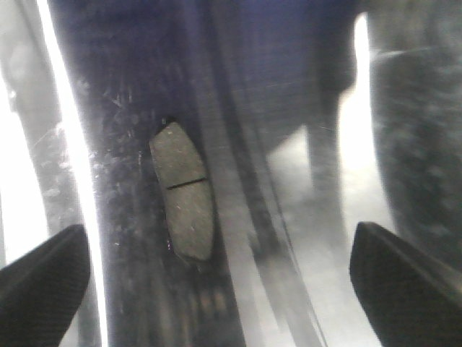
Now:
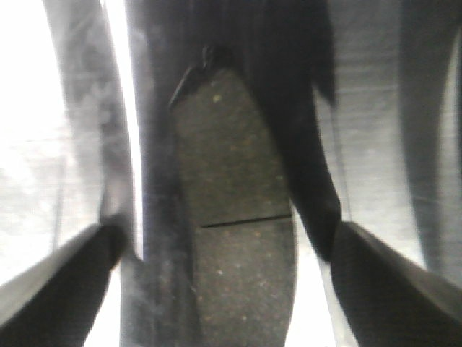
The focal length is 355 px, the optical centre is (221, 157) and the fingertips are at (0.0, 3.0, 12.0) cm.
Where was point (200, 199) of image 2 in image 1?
[166, 174]
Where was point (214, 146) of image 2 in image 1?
[170, 151]
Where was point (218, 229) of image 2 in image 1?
[175, 187]
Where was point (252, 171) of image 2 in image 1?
[187, 160]
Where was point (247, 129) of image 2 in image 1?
[183, 143]
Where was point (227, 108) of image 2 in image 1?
[174, 136]
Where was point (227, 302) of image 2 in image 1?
[183, 221]
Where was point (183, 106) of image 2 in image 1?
[156, 137]
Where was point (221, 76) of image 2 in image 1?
[171, 124]
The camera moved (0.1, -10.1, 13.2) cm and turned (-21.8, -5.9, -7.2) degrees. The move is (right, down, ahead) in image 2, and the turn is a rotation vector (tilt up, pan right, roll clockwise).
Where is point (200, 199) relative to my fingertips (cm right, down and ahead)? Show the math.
Match in image 1: (166, 174)
Lens distortion: small
Corrected for the turn = (166, 174) rotated by (21.8, 5.9, 7.2) degrees = (208, 30)
Disparity in y = 30 − 199 = -169 px
Pixels from centre = 30 − 157 = -127 px
Depth = (focal length × move down − pixels from centre × move ahead) / disparity = (355 × (-10.1) − (-127) × 13.2) / (-169) = (-3585.5 − (-1676.4)) / (-169) = -1909.1 / (-169) = 11.3 cm
Right of the camera = (x − centre x) × depth / focal length = (200 − 221) × 11.3 / 355 = -0.7 cm
Down from the camera = (y − centre y) × depth / focal length = (199 − 157) × 11.3 / 355 = 1.3 cm
Offset = (right, down, depth) − fingertips = (-0.7, 1.3, 11.3) − (0.0, 3.0, 12.0) = (-0.7, -1.7, -0.7) cm
Is that point where the fingertips would close? no
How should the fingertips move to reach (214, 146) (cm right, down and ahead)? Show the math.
Match in image 1: (170, 151)
Lens distortion: small
Corrected for the turn = (170, 151) rotated by (21.8, 5.9, 7.2) degrees = (215, 4)
Disparity in y = 4 − 146 = -142 px
Pixels from centre = 4 − 157 = -153 px
Depth = (focal length × move down − pixels from centre × move ahead) / disparity = (355 × (-10.1) − (-153) × 13.2) / (-142) = (-3585.5 − (-2019.6)) / (-142) = -1565.9 / (-142) = 11.0 cm
Right of the camera = (x − centre x) × depth / focal length = (214 − 221) × 11.0 / 355 = -0.2 cm
Down from the camera = (y − centre y) × depth / focal length = (146 − 157) × 11.0 / 355 = -0.3 cm
Offset = (right, down, depth) − fingertips = (-0.2, -0.3, 11.0) − (0.0, 3.0, 12.0) = (-0.2, -3.3, -1.0) cm
Is that point where the fingertips would close? no
